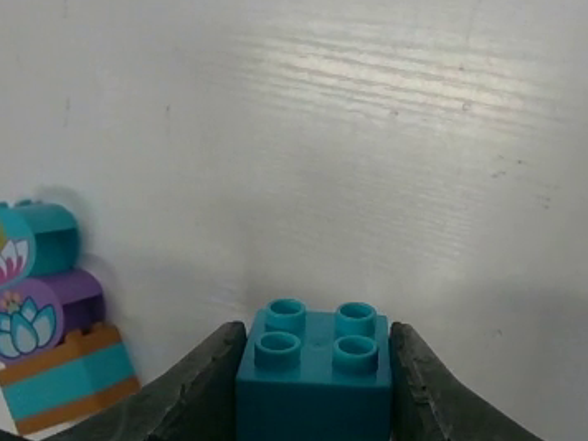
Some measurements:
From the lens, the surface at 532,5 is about 0.24 meters away.
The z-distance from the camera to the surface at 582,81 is 0.24 meters.
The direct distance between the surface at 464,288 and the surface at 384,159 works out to 0.06 meters.
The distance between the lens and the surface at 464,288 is 0.27 meters.
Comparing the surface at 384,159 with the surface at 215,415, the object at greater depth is the surface at 384,159.
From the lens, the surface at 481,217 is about 0.26 meters away.
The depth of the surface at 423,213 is 0.27 meters.
